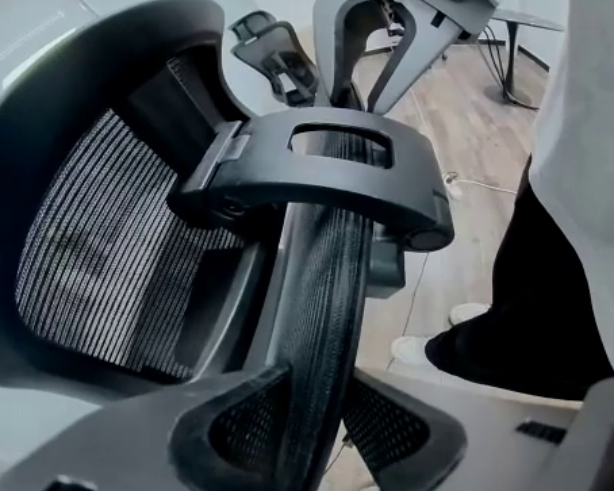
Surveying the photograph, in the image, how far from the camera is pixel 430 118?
4.250ft

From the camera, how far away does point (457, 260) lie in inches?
31.29

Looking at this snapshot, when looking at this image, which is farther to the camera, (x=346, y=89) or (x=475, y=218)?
(x=475, y=218)

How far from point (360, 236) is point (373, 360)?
2.858 ft

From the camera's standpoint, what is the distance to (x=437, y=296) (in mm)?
765

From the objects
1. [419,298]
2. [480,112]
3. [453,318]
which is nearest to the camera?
[453,318]

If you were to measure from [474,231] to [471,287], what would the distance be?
0.283 metres

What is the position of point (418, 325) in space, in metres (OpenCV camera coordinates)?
(0.472, 0.329, 0.748)

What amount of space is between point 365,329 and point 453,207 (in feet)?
2.514

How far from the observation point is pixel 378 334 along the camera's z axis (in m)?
0.809

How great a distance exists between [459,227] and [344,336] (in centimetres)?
107.3

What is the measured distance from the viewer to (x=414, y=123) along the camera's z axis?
1.328 metres

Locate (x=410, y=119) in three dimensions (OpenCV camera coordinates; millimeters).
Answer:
(776, -991, 1367)

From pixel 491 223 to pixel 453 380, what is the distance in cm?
75.2

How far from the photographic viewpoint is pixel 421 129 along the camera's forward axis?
127.5cm

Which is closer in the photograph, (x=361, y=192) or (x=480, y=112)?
(x=361, y=192)

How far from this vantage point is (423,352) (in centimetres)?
68.8

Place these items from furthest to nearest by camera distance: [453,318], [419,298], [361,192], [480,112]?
[480,112] → [419,298] → [453,318] → [361,192]

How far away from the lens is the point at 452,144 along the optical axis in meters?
1.106

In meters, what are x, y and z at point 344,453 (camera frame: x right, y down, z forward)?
(0.151, 0.873, 0.592)

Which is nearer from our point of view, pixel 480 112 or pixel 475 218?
pixel 475 218

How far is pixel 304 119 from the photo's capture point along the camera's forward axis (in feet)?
0.392

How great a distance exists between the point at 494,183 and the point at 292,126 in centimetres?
130.7
